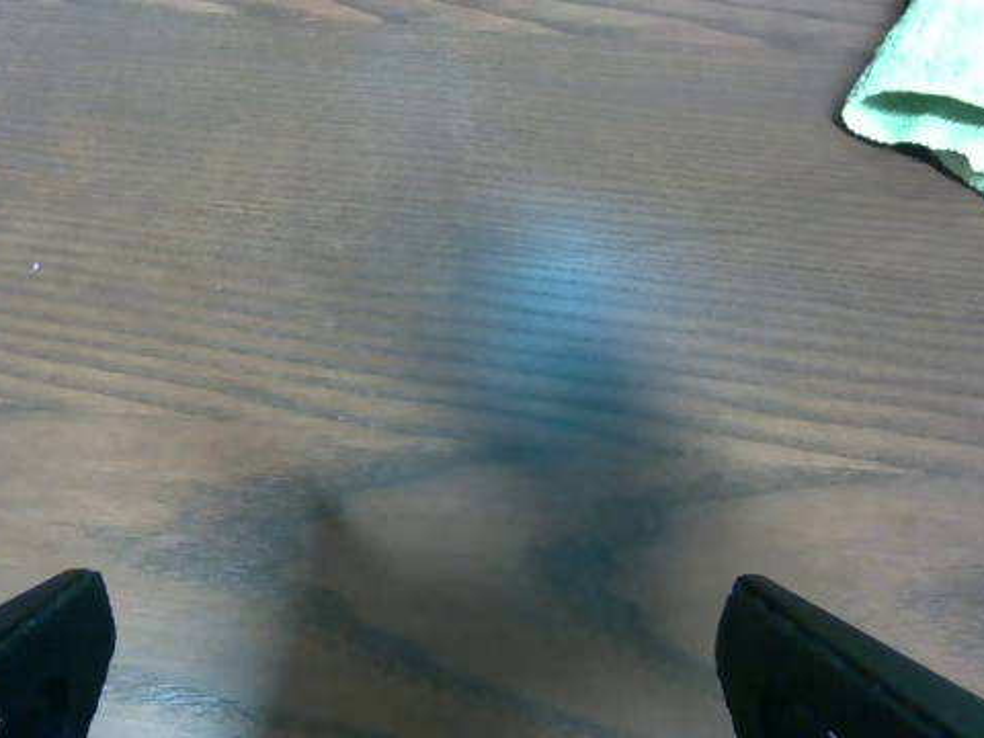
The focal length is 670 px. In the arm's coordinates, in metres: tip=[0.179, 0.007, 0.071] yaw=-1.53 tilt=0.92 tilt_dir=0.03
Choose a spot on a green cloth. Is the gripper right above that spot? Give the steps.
Green cloth: at (958, 89)
Spot straight below the gripper: (400, 648)
Error right in the image ≈ 0.182 m
Error up in the image ≈ 0.171 m
Image right, in the arm's axes = (cos(yaw), sin(yaw)) = (cos(-1.53), sin(-1.53)) = (0.041, -0.999)
Image up, in the arm's axes = (-sin(yaw), cos(yaw)) = (0.999, 0.041)
Move = error right · image right + error up · image up = 0.182 · (0.041, -0.999) + 0.171 · (0.999, 0.041) = (0.178, -0.175) m
New position = tip + move = (0.179, 0.007) + (0.178, -0.175) = (0.357, -0.168) m
Length of the move = √(0.178² + (-0.175)²) = 0.250 m
Lined up (within 0.02 m)? 0.250 ≥ 0.02, so no
